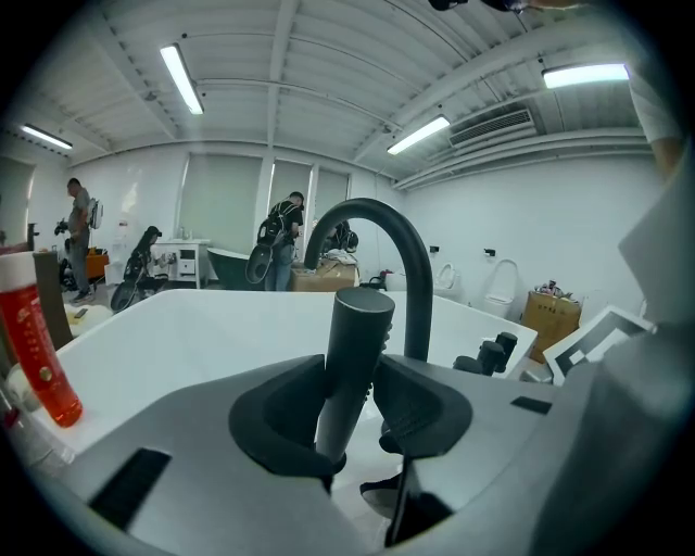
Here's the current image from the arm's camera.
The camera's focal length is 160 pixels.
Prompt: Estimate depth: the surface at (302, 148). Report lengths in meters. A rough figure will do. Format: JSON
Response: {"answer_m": 2.88}

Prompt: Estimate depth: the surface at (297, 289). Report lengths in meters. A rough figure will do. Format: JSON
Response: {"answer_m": 2.07}

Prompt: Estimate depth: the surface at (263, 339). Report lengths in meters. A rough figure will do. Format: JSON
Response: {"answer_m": 0.55}

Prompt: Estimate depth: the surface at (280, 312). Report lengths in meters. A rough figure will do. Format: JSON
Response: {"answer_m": 0.65}

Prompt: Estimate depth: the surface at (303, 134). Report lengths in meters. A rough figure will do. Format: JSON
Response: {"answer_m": 2.65}

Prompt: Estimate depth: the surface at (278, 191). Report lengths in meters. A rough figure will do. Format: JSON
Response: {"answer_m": 3.17}

